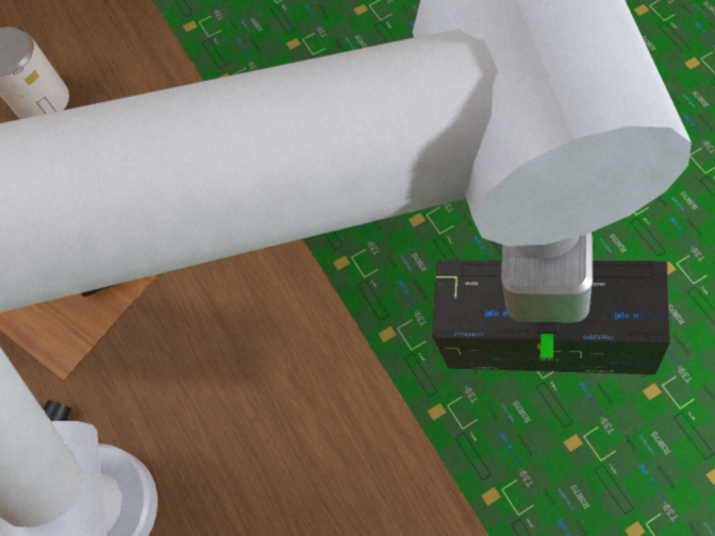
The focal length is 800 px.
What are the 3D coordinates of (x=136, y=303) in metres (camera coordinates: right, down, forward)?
(-0.260, 0.042, 0.962)

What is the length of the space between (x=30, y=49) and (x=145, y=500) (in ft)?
1.82

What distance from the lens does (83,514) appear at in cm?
72.1

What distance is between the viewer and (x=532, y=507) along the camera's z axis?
1539 mm

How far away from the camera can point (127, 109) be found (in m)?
0.32

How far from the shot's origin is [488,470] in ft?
5.17

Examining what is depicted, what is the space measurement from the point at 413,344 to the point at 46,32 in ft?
3.02

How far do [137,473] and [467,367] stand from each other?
1.277 ft

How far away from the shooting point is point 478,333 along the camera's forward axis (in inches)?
23.07

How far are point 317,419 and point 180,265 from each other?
56.9 centimetres

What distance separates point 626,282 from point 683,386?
3.786ft

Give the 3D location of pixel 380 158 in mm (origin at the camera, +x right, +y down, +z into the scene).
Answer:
(9, -44, 325)

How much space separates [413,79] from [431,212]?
1495mm

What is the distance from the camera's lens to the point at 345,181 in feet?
1.07

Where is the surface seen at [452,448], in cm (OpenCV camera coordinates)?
(19.1, 36.2, 159.9)

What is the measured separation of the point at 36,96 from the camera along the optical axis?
1029 mm

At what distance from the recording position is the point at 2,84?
3.267ft

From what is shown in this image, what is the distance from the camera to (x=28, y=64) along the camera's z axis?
989 millimetres
